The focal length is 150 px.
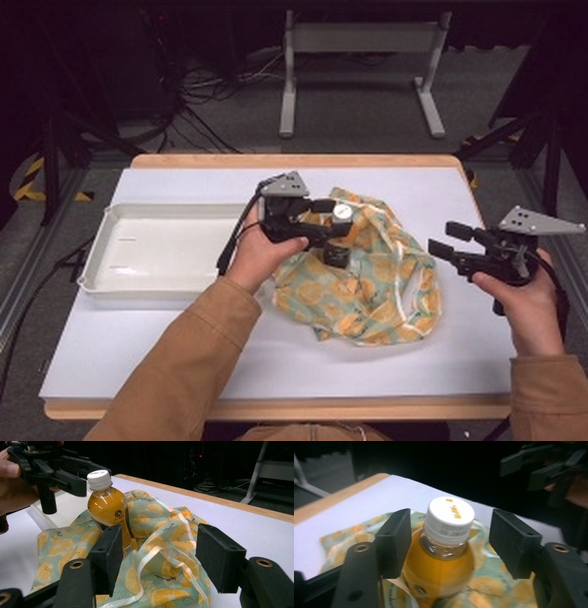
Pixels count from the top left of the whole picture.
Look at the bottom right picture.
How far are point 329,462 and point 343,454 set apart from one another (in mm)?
342

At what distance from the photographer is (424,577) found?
0.10 m

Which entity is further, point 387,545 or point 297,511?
point 297,511

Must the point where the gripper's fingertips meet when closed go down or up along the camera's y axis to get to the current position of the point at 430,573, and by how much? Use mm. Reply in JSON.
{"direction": "down", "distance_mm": 38}

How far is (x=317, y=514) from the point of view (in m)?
0.30

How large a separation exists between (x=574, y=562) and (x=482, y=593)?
0.15 metres

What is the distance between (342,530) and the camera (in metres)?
0.25

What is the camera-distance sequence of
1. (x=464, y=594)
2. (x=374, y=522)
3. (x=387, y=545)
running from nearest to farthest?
(x=387, y=545) < (x=464, y=594) < (x=374, y=522)

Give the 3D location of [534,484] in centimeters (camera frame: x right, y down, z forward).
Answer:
(11.3, -4.9, 18.1)

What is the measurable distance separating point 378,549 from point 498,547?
73mm

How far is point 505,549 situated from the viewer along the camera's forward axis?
3.59 inches

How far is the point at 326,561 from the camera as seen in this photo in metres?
0.22

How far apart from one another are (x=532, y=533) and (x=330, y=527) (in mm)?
327

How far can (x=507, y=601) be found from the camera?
0.617 ft

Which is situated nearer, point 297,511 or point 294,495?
point 297,511

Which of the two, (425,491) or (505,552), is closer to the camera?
(505,552)

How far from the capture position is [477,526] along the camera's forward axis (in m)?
0.21

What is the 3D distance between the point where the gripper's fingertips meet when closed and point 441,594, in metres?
0.06

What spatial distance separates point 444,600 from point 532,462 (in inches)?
9.50

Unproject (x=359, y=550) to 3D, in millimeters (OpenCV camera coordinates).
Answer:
(-38, 12, 70)

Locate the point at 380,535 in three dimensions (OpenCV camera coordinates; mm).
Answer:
(-30, 5, 75)

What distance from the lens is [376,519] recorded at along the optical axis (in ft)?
0.88

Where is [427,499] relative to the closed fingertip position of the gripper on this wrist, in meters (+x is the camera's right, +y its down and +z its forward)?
(-0.042, -0.063, 0.303)

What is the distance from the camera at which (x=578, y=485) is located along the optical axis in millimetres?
254

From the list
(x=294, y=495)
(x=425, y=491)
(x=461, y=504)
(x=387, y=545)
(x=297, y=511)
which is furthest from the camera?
(x=294, y=495)

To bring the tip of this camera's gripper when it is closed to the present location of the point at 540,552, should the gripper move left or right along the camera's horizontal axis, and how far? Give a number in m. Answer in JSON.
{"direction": "right", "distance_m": 0.046}

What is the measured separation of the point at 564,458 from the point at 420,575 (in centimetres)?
26.2
